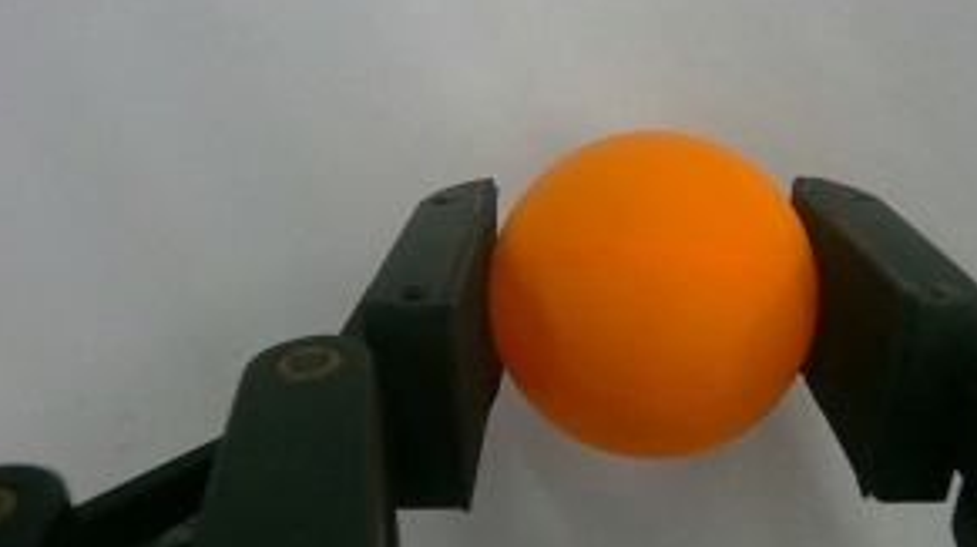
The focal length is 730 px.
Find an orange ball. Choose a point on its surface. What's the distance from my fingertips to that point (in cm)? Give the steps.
Where the fingertips would meet: at (650, 310), depth ~ 11.2 cm
Orange ball: at (649, 270), depth ~ 8.7 cm
Forward = object depth - fingertip depth = 8.7 - 11.2 = -2.5 cm
Right of the fingertips ~ -0.2 cm
Down from the fingertips ~ -0.7 cm
Distance = sqrt(forward**2 + right**2 + down**2) = sqrt((-2.5)**2 + (-0.2)**2 + (-0.7)**2) = 2.6 cm
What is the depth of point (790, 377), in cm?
9.4
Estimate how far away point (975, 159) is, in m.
0.123
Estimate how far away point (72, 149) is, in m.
0.124
